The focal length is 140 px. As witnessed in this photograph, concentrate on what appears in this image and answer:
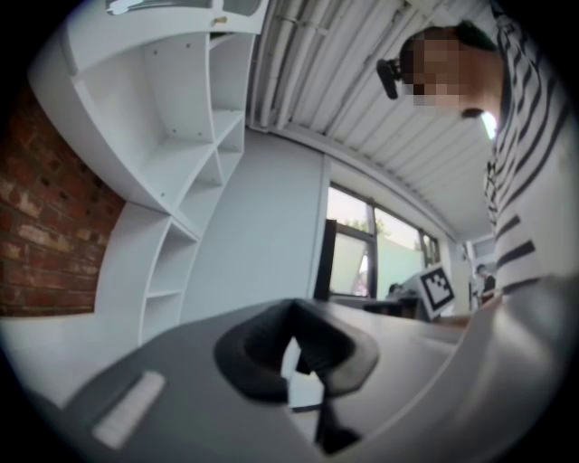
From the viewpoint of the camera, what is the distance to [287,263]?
1059 mm

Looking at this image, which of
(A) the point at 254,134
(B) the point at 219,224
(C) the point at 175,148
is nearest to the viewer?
(C) the point at 175,148

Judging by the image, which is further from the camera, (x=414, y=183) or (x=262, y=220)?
(x=414, y=183)

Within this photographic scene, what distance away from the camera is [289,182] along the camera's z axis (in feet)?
4.384

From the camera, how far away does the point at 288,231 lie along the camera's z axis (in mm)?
1153

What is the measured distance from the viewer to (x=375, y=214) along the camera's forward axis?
200.1 centimetres

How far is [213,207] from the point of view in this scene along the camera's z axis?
0.681 m

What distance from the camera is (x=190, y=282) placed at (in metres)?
0.790

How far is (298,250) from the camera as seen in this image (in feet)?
3.679

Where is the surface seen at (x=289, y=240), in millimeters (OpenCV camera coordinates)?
(-13, 78, 1128)

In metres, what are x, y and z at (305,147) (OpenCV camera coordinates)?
(0.193, -1.088, 1.620)

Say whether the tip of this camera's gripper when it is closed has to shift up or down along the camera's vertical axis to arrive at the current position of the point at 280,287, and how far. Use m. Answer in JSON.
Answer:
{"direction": "down", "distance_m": 0.372}

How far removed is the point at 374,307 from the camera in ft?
0.482

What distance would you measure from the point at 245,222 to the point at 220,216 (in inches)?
8.24

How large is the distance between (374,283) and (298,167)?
1735 millimetres

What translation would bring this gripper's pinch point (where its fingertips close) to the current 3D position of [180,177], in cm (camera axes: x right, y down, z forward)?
(-39.2, -23.9, 27.3)

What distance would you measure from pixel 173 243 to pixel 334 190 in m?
2.010

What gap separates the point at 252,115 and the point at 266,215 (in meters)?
1.111

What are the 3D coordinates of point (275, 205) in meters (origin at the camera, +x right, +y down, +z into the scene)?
(-0.135, -0.224, 1.199)

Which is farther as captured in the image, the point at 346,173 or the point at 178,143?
the point at 346,173

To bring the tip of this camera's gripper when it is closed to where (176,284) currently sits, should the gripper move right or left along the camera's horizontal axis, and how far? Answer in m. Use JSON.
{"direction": "left", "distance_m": 0.528}

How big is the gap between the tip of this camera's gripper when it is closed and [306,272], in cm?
101.7

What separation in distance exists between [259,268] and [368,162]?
2001 millimetres

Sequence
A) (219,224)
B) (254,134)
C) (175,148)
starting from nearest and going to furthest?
(175,148) → (219,224) → (254,134)

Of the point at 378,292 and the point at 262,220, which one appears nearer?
the point at 262,220

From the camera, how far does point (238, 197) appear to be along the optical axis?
1119mm

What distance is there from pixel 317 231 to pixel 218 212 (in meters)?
0.868
